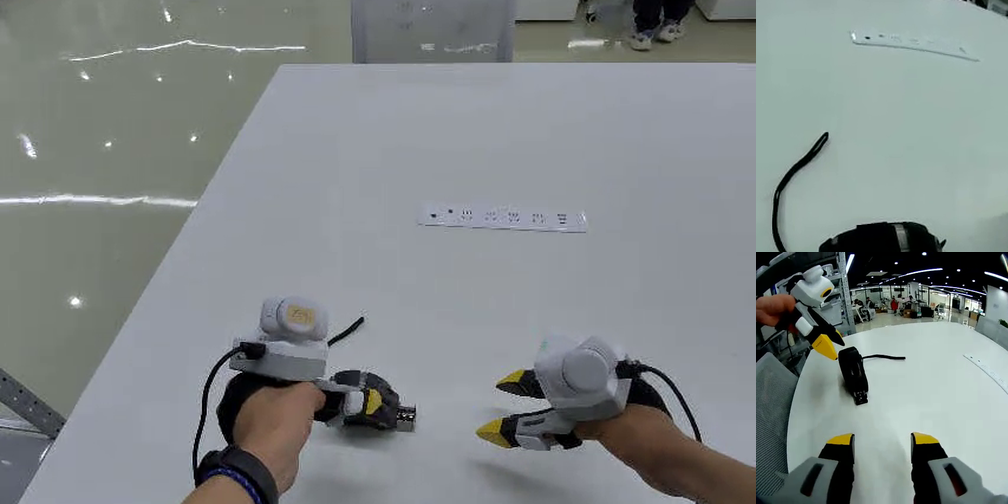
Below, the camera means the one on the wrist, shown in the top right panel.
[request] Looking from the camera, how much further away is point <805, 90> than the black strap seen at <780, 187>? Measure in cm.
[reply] 10.3
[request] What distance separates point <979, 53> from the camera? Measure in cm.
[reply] 53.8
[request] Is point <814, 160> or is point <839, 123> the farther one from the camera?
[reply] point <839, 123>
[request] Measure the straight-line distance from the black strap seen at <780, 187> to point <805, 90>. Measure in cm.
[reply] 15.2
